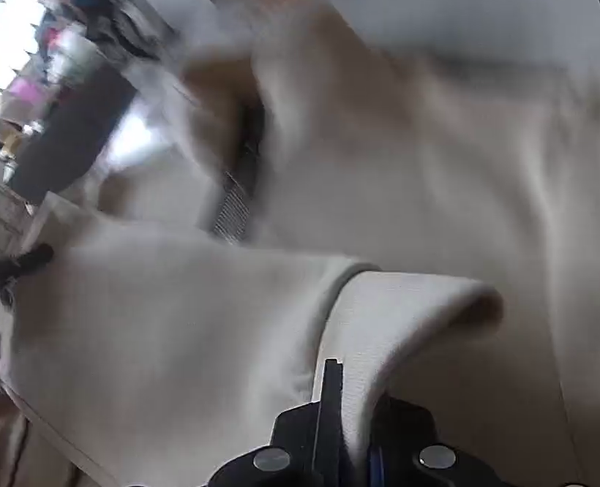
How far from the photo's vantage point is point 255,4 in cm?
51.9

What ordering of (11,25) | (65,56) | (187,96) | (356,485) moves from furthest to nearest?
1. (11,25)
2. (65,56)
3. (187,96)
4. (356,485)

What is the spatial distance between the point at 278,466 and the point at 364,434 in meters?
0.023

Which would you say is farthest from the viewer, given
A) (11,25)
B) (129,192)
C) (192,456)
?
(11,25)

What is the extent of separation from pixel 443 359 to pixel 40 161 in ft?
5.183

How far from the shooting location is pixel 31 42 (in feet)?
7.164

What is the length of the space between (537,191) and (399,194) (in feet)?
0.226

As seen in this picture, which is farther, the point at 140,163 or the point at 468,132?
the point at 140,163

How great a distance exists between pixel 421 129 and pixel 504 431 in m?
0.158

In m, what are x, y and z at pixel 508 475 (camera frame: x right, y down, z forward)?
(0.063, 0.072, 0.115)

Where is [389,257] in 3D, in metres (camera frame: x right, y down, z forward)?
(0.039, 0.006, 0.192)

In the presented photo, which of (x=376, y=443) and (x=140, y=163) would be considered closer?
(x=376, y=443)

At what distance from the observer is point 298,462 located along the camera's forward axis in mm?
77

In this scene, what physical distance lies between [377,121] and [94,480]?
26.9cm

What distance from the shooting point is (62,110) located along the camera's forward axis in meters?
1.332

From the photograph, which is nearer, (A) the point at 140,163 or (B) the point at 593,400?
(B) the point at 593,400

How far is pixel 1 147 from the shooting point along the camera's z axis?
59.74 inches

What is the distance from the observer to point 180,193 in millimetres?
329

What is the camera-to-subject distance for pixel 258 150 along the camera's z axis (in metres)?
0.290

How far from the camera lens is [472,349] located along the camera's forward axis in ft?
0.462

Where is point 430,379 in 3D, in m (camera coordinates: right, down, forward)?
(0.045, 0.047, 0.146)

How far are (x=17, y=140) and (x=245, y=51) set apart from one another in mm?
1493

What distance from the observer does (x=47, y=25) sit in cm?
174.6
